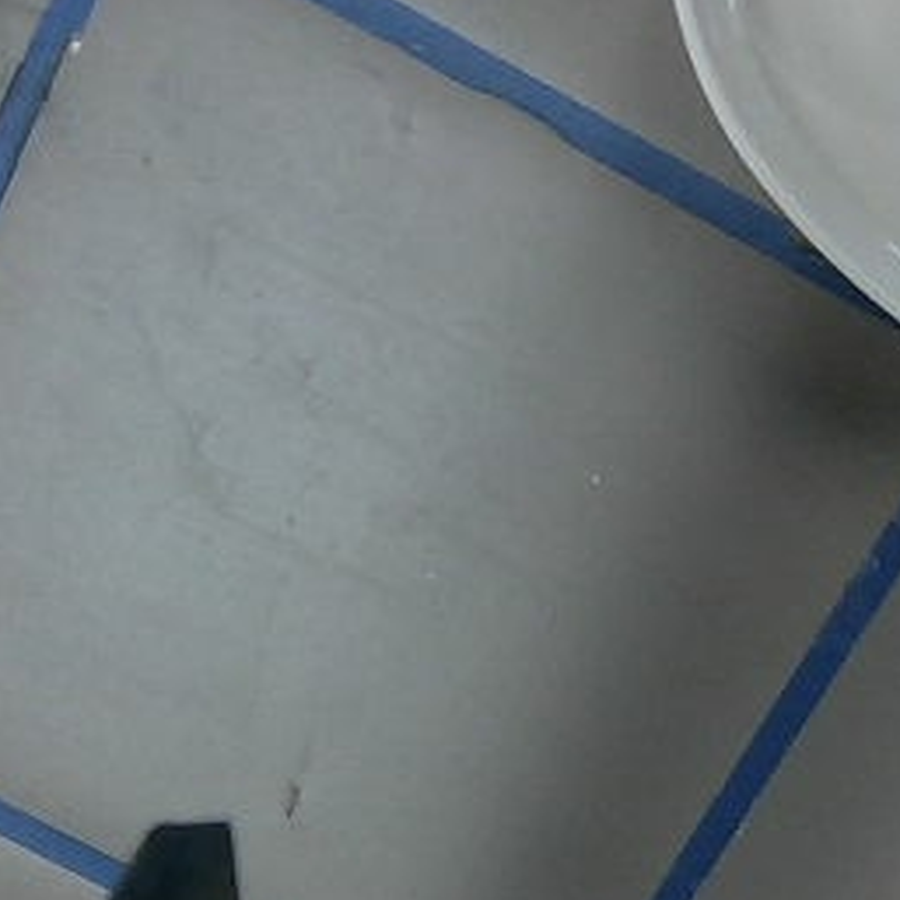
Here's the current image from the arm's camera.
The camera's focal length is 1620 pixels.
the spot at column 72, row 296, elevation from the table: 0.000 meters.
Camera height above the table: 0.404 meters.
